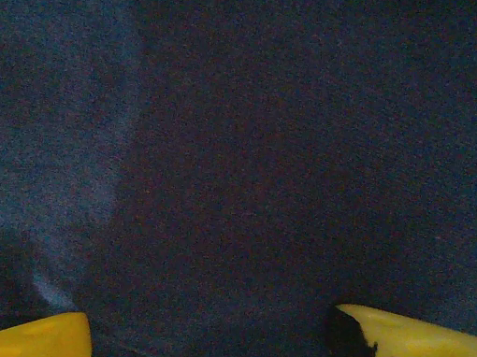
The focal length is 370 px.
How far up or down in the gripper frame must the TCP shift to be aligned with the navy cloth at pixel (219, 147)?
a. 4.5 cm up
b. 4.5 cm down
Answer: a
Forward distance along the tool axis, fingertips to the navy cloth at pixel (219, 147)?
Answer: 0.5 cm
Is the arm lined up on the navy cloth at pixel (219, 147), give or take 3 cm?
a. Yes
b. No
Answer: b
